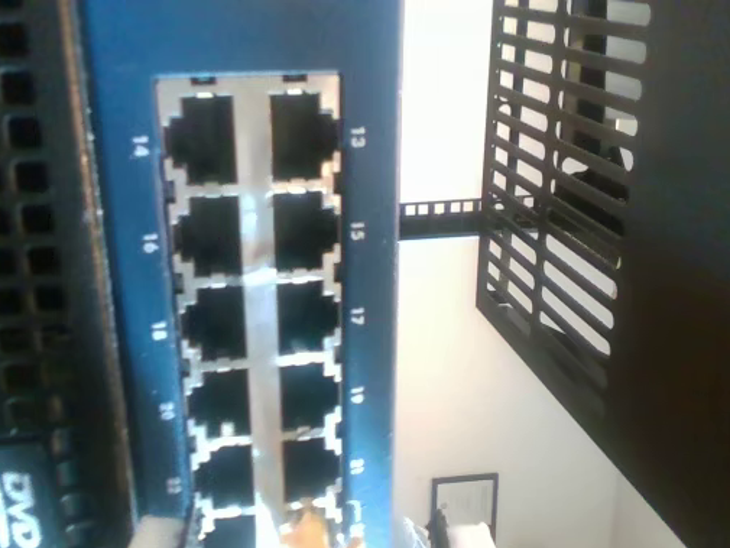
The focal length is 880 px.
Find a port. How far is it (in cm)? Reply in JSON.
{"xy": [305, 138], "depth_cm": 12.8}
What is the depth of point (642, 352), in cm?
38.0
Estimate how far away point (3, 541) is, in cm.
13.4
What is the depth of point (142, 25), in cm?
11.7
